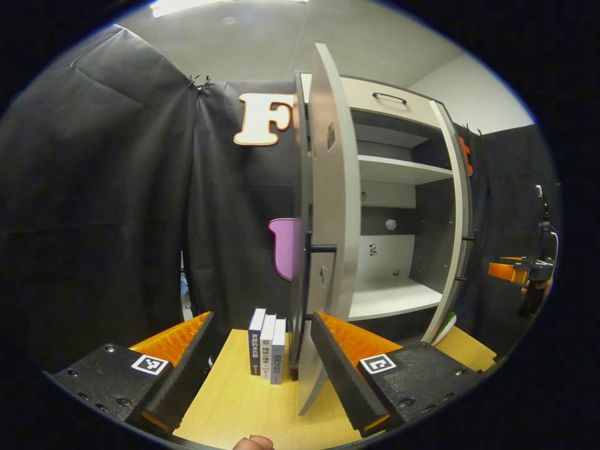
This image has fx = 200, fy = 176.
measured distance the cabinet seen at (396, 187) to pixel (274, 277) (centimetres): 64
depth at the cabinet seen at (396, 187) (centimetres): 72
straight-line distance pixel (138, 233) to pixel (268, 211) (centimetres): 47
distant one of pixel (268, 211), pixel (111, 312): pixel (268, 211)
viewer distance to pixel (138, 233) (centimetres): 40
